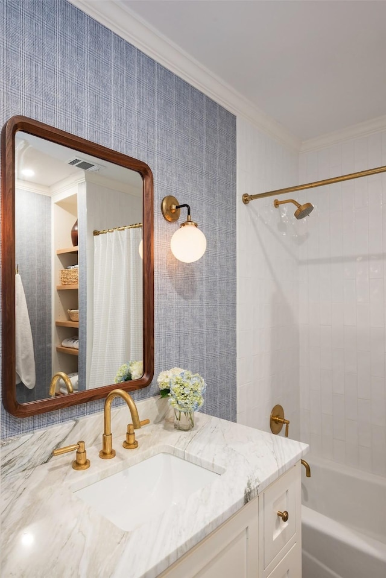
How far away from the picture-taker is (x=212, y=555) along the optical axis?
2.97 ft

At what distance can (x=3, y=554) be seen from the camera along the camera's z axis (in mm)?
743

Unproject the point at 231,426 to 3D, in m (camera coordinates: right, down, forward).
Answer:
(0.15, 0.54, 1.45)

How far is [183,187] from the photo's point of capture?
172cm

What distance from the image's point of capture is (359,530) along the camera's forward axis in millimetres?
2148

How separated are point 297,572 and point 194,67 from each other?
2.11 meters

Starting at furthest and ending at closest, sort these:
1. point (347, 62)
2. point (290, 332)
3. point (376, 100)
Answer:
point (290, 332)
point (376, 100)
point (347, 62)

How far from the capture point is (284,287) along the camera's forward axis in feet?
8.32

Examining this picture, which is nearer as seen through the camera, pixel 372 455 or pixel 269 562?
pixel 269 562

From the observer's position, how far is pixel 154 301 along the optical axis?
156 centimetres

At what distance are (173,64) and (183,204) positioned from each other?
2.07ft

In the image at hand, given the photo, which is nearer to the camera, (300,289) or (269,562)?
(269,562)

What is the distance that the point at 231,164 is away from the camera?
6.70 feet

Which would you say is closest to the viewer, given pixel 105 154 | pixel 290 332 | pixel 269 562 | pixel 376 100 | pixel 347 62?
pixel 269 562

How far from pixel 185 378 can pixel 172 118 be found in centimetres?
114

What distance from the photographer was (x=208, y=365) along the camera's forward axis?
6.01ft

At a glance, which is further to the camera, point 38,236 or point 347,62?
point 347,62

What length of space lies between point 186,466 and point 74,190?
3.32 feet

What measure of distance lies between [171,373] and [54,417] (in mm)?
457

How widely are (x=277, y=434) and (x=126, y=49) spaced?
222 centimetres

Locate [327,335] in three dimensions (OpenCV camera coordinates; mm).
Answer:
(944, 325, 2578)

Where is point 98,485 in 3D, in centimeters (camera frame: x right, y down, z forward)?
(-28, 58, 109)

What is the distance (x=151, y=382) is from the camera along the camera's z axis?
1.52m
